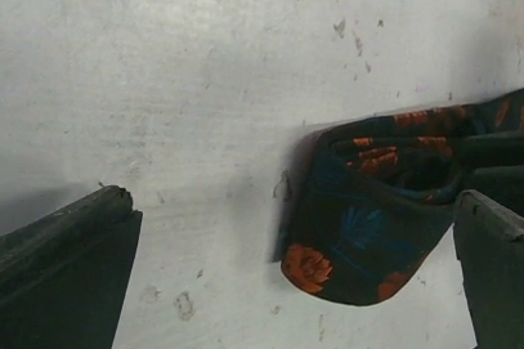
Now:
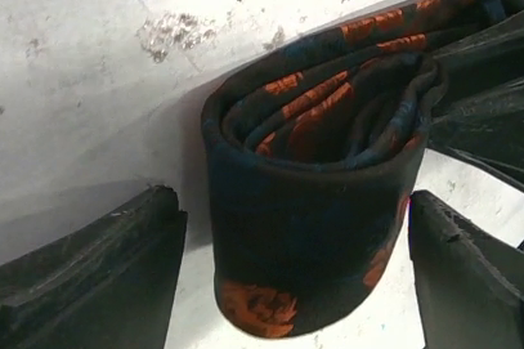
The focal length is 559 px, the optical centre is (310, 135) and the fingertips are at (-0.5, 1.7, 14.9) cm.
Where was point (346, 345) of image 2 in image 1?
[338, 347]
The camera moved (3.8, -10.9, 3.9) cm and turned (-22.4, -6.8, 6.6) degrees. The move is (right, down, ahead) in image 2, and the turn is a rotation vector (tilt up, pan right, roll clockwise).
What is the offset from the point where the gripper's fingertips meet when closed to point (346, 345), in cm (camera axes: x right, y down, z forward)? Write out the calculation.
Match in image 1: (338, 347)
Lens distortion: small
Corrected for the turn = (338, 347) rotated by (22.4, 6.8, -6.6) degrees = (413, 113)
Shift in y = 113 - 345 = -232 px
Pixels from centre = 113 - 135 = -22 px
Depth = (focal length × move down - pixels from centre × move ahead) / shift = (559 × (-10.9) - (-22) × 3.9) / (-232) = (-6093.1 - (-85.8)) / (-232) = -6007.3 / (-232) = 25.9 cm
Right of the camera = (x - centre x) × depth / focal length = (346 - 310) × 25.9 / 559 = 1.7 cm
Down from the camera = (y - centre y) × depth / focal length = (345 - 135) × 25.9 / 559 = 9.7 cm
From the fingertips = (right, down, depth) - fingertips = (1.7, 9.7, 25.9) - (-0.5, 1.7, 14.9) = (2.2, 8.0, 11.0) cm
Is that point where the fingertips would close? no
